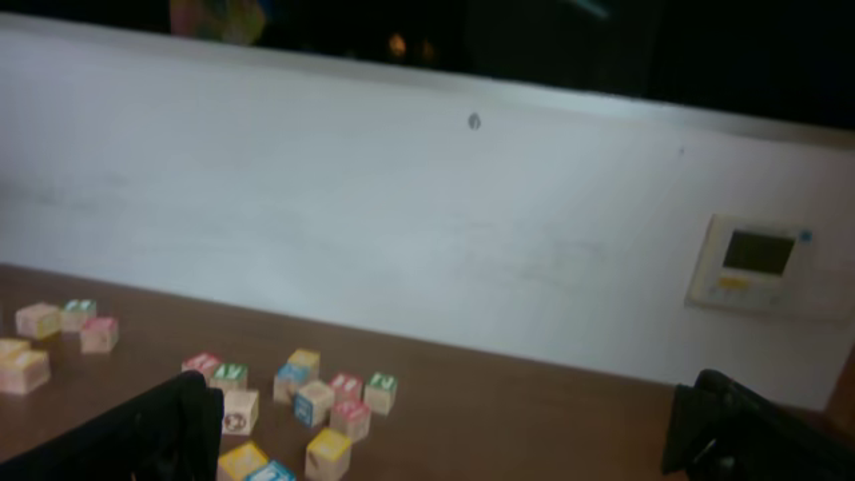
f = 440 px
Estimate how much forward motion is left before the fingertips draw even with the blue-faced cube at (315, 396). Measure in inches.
I'd say 10.7 inches.
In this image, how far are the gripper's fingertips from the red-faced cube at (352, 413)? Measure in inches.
That's about 14.9 inches.
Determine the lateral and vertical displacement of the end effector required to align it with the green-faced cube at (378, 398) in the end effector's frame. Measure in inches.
Go 2.1 inches to the left and 11.6 inches down.
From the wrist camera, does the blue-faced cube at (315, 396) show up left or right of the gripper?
Left for the blue-faced cube at (315, 396).
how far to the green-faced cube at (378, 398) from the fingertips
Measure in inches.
About 16.6 inches straight-line.
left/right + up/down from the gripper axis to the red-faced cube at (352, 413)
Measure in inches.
The sideways and vertical offset from the gripper's axis to the red-faced cube at (352, 413) is 2.9 inches to the left and 10.7 inches down.
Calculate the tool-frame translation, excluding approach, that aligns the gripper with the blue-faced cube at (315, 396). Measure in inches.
In the end effector's frame, pointing the fingers straight at the blue-faced cube at (315, 396) calls for a shift of 4.5 inches to the left and 10.5 inches down.
